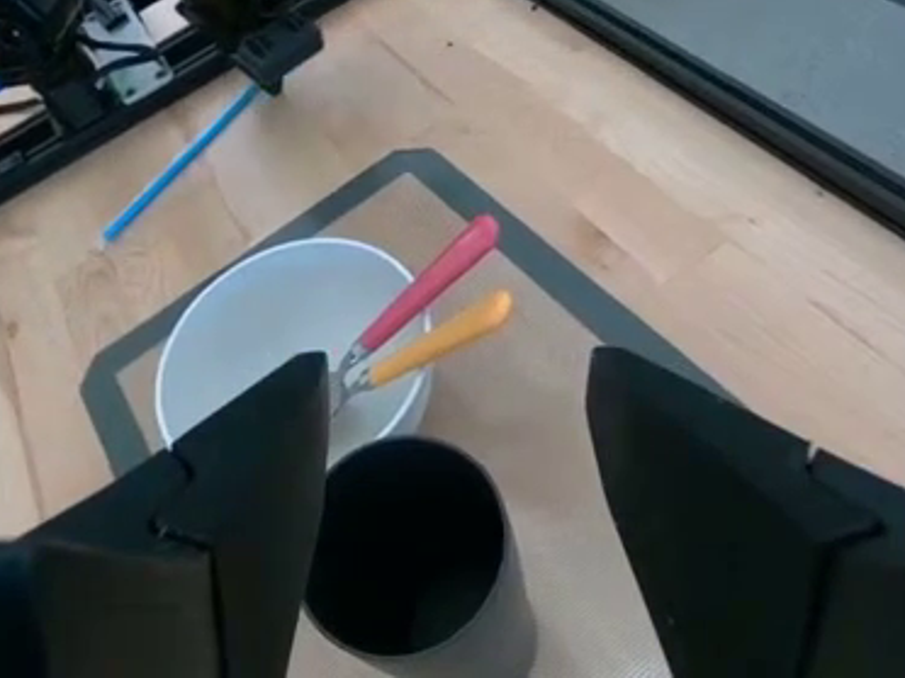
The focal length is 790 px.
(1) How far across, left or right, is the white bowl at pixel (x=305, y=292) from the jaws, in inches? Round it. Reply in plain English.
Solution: Measured left/right from the fingertips, the white bowl at pixel (x=305, y=292) sits 2 inches to the left.
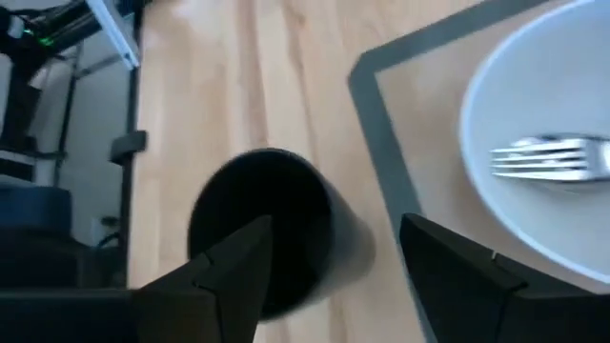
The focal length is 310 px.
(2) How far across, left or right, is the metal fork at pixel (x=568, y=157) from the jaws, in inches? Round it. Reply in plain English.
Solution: Measured left/right from the fingertips, the metal fork at pixel (x=568, y=157) sits 6 inches to the right.
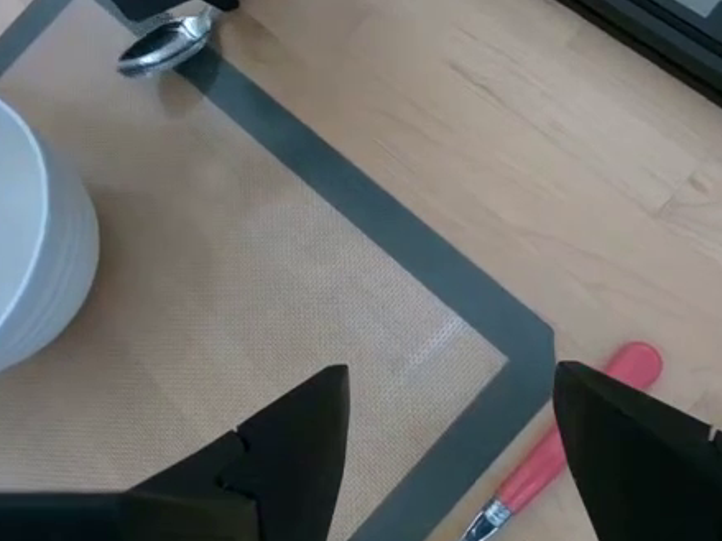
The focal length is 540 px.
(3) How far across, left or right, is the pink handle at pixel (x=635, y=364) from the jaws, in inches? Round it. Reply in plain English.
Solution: Measured left/right from the fingertips, the pink handle at pixel (x=635, y=364) sits 4 inches to the right.
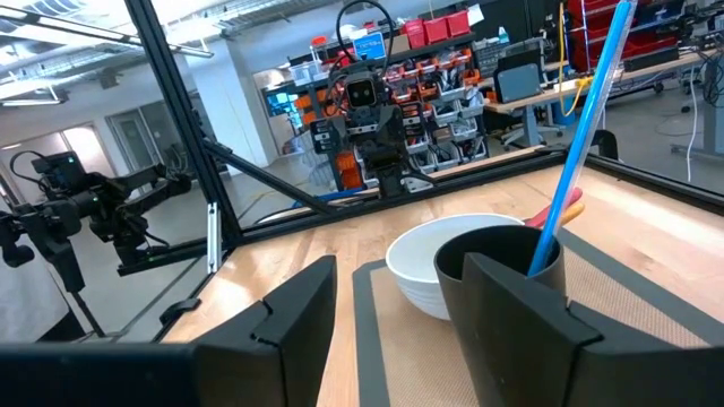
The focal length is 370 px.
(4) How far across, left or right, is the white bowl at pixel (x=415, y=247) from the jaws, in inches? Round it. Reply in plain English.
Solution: Measured left/right from the fingertips, the white bowl at pixel (x=415, y=247) sits 2 inches to the right.
